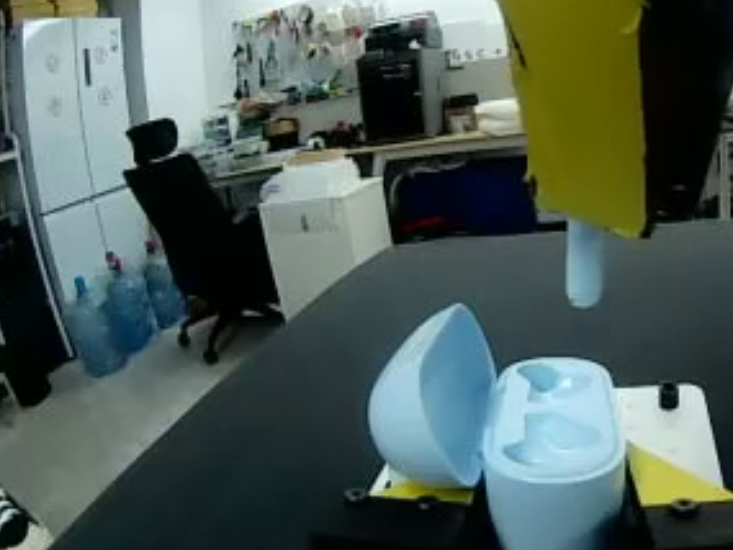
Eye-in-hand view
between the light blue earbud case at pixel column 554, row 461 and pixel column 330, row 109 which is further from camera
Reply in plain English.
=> That's pixel column 330, row 109.
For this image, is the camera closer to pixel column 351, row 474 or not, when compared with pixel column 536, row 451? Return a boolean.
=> false
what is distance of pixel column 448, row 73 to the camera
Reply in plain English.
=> I'd estimate 292.1cm.
